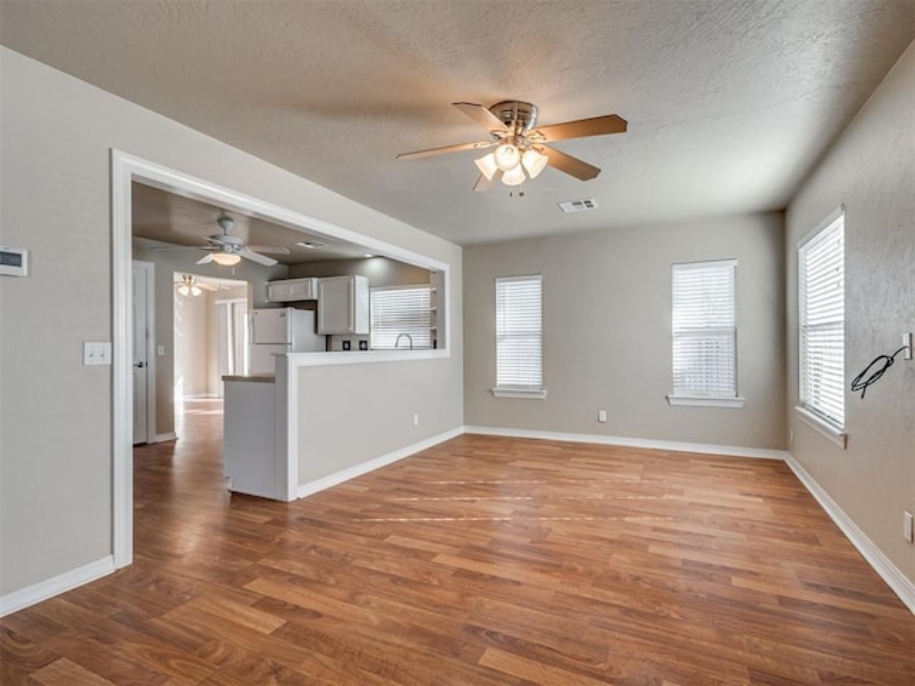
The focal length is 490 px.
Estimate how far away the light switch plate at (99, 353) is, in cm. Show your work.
Edge pixels: (83, 353), (111, 353)
Real size: about 14.5 cm
Size in pixels = 111 - 83 = 28 px
Distance = focal length * real size / size in pixels = 490 * 14.5 / 28 = 253.8 cm
